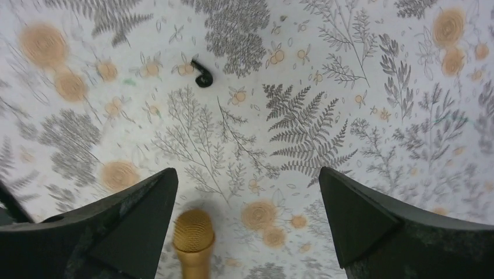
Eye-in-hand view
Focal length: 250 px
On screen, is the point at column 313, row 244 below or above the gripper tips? The point at column 313, row 244 appears below the gripper tips in the photo.
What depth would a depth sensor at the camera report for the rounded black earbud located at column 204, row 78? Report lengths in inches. 10.2 inches, roughly.
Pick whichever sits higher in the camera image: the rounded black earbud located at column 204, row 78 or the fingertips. The rounded black earbud located at column 204, row 78 is higher in the camera image.
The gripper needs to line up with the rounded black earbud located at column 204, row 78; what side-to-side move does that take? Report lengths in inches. It's 1.8 inches left.
